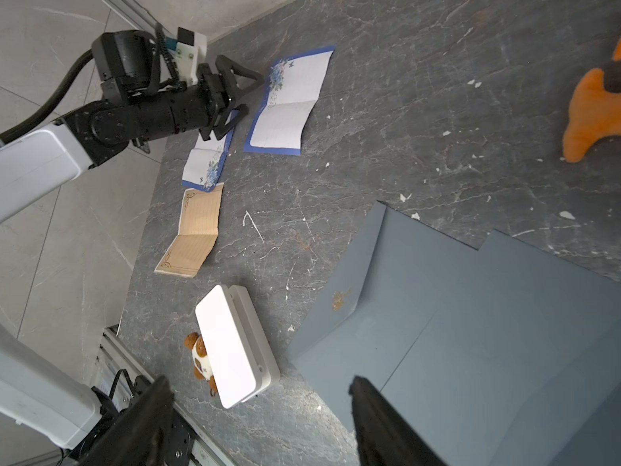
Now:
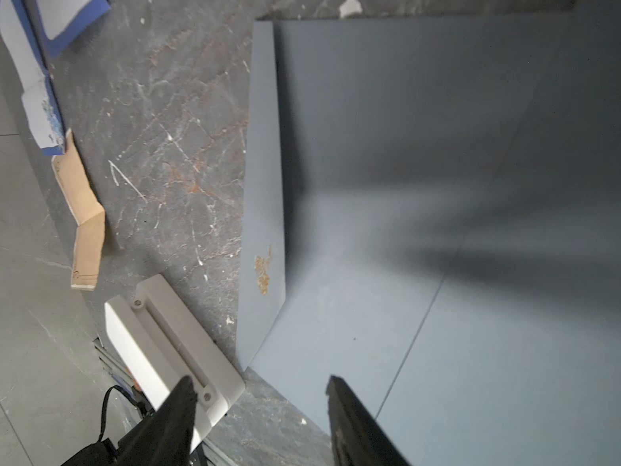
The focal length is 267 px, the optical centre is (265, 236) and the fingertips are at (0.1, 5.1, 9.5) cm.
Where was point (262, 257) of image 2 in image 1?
[342, 292]
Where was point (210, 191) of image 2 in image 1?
[317, 252]
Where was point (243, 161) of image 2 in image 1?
[346, 246]
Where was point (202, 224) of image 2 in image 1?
[301, 267]
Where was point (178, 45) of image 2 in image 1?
[332, 188]
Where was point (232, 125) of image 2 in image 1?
[347, 230]
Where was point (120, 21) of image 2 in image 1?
[303, 163]
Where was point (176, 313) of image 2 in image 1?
[250, 313]
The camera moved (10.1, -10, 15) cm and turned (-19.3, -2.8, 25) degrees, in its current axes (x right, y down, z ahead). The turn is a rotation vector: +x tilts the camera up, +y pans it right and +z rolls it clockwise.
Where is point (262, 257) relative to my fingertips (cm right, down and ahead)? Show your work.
Same point in image 1: (342, 292)
Lens distortion: small
Without the rotation = (342, 292) rotated by (19.3, 2.8, -25) degrees = (354, 162)
Shift in y = 162 − 257 = -95 px
Pixels from centre = 162 − 236 = -74 px
Depth = (focal length × move down − pixels from centre × move ahead) / shift = (267 × (-10) − (-74) × 15) / (-95) = (-2670 − (-1110)) / (-95) = -1560 / (-95) = 16.4 cm
Right of the camera = (x − centre x) × depth / focal length = (262 − 265) × 16.4 / 267 = -0.2 cm
Down from the camera = (y − centre y) × depth / focal length = (257 − 236) × 16.4 / 267 = 1.3 cm
From the fingertips = (right, down, depth) − fingertips = (-0.2, 1.3, 16.4) − (0.1, 5.1, 9.5) = (-0.3, -3.8, 6.9) cm
Between the fingers? no
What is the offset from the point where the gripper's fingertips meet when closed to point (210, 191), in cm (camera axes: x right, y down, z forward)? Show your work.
Same point in image 1: (317, 252)
Lens distortion: small
Without the rotation = (317, 252) rotated by (19.3, 2.8, -25) degrees = (315, 134)
Shift in x = 315 − 210 = 105 px
Pixels from centre = 315 − 265 = 50 px
Depth = (focal length × move right − pixels from centre × move ahead) / shift = (267 × 10.1 − 50 × 15) / 105 = (2696.7 − 750) / 105 = 1946.7 / 105 = 18.5 cm
Right of the camera ≈ -3.8 cm
Down from the camera ≈ -2.9 cm
From the fingertips = (right, down, depth) − fingertips = (-3.8, -2.9, 18.5) − (0.1, 5.1, 9.5) = (-3.9, -8.0, 9.0) cm
Between the fingers? no
